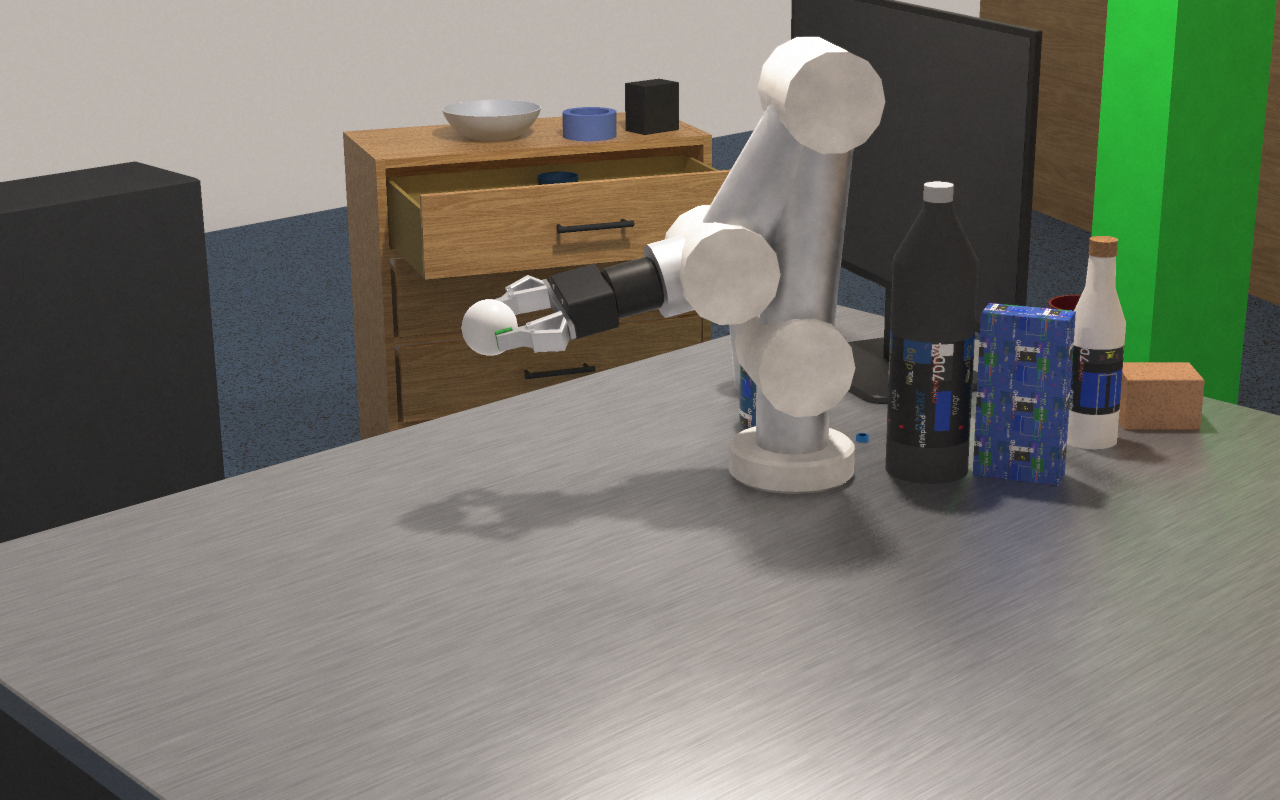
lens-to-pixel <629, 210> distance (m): 3.37
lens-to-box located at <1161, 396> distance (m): 2.13
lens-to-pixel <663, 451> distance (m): 2.09
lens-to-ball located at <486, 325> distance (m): 1.89
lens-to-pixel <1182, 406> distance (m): 2.14
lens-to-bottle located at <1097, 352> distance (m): 2.05
